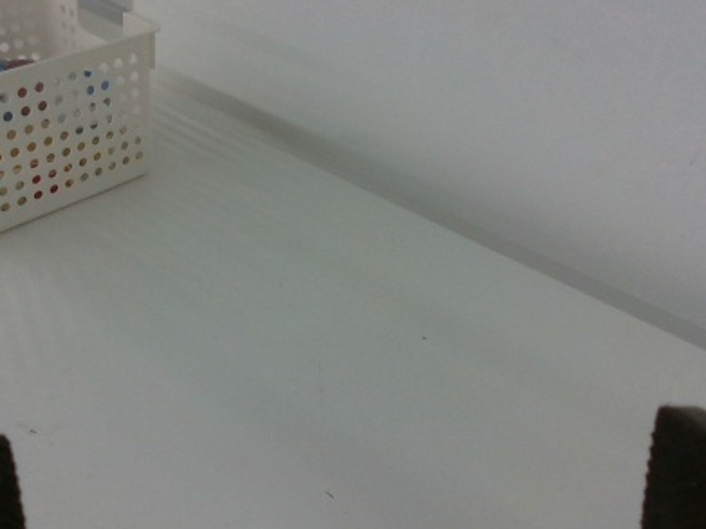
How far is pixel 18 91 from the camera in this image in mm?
638

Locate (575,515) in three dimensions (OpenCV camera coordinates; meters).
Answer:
(0.134, 0.152, 0.504)

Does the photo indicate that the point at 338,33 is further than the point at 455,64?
Yes

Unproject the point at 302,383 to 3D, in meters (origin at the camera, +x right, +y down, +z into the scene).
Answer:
(-0.035, 0.084, 0.568)

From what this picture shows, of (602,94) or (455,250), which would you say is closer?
(602,94)

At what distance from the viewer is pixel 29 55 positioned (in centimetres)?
82.4

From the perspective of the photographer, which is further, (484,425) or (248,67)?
(248,67)

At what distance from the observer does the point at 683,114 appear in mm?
631

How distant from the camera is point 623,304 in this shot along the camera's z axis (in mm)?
721

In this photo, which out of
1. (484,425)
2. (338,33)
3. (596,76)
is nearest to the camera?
(484,425)

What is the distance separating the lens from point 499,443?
21.44 inches

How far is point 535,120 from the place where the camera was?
70.8cm

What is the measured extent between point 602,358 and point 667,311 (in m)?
0.11

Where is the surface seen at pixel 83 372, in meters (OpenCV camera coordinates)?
(-0.186, 0.075, 0.553)

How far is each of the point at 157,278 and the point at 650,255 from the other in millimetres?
403

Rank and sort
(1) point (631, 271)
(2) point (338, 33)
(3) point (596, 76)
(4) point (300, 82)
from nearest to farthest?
(3) point (596, 76) → (1) point (631, 271) → (2) point (338, 33) → (4) point (300, 82)

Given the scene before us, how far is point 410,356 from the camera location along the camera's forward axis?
605 mm

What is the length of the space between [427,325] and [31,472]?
1.003ft

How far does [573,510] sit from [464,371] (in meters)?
0.13

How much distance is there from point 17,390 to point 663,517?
49.5 cm

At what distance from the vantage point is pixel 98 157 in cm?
73.9

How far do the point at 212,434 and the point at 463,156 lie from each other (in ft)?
1.24

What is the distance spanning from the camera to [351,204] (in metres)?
0.77
